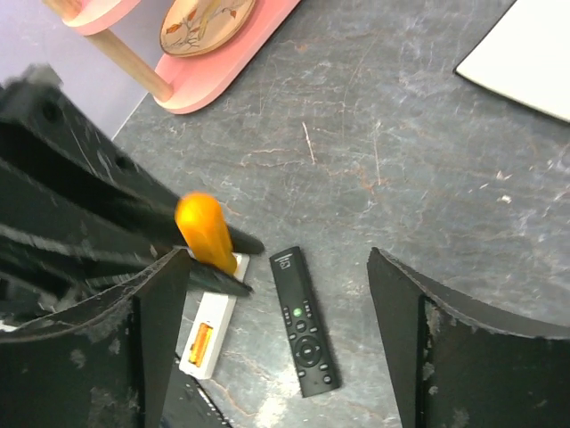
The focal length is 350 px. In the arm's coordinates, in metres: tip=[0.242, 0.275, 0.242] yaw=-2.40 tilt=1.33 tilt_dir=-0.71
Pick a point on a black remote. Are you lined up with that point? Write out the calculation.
Black remote: at (317, 374)
Spot straight below the gripper: (380, 319)
Gap right in the image ≈ -0.063 m
Gap up in the image ≈ -0.048 m
Image right, in the arm's axes = (cos(yaw), sin(yaw)) = (cos(-2.40), sin(-2.40)) = (-0.737, -0.675)
Image up, in the arm's axes = (-sin(yaw), cos(yaw)) = (0.675, -0.737)
Move = gap right * image right + gap up * image up = -0.063 * (-0.737, -0.675) + (-0.048) * (0.675, -0.737) = (0.014, 0.078) m
Goal = tip + move = (0.242, 0.275) + (0.014, 0.078) = (0.256, 0.353) m
Distance to move = sqrt(0.014^2 + 0.078^2) = 0.079 m
Lined up (within 0.02 m)? 0.079 >= 0.02, so no
